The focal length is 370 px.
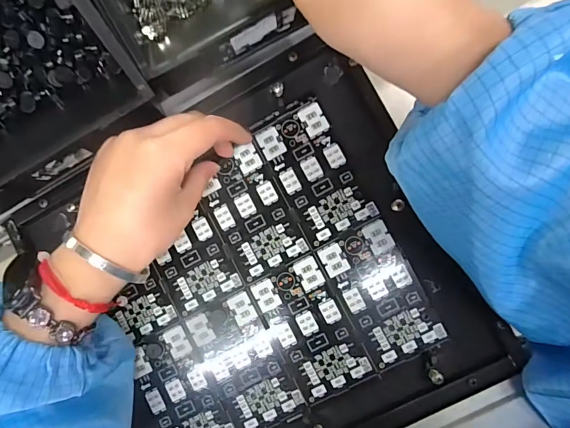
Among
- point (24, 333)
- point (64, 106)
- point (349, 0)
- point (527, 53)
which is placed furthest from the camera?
point (64, 106)

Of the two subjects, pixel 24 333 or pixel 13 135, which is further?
pixel 13 135

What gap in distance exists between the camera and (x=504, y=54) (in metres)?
0.141

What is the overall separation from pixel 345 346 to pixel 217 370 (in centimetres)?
9.7

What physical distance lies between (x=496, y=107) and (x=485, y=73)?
0.013 metres

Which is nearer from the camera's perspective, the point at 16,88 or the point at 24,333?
the point at 24,333

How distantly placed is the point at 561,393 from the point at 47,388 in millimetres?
285

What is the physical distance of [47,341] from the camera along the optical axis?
7.50 inches

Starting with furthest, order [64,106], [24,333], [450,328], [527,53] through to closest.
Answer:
[64,106] → [450,328] → [24,333] → [527,53]

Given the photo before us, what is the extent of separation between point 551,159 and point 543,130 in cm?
1.4

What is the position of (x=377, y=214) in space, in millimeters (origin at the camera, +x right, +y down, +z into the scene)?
(66, 1, 274)

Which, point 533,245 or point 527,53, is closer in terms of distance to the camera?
point 527,53

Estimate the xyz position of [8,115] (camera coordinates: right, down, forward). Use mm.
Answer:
(-207, -72, 277)

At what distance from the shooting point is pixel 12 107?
0.911 ft

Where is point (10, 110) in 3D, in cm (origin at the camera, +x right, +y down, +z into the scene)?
(-20.6, -7.7, 27.8)

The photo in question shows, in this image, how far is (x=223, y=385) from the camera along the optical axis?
265 mm

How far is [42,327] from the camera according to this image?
190mm

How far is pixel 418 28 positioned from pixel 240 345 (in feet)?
0.726

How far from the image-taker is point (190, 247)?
28.0cm

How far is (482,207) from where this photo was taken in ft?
0.540

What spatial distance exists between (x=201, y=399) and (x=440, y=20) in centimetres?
27.1

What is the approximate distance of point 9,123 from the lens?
27.7 centimetres

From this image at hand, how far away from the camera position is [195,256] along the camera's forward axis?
27.9cm
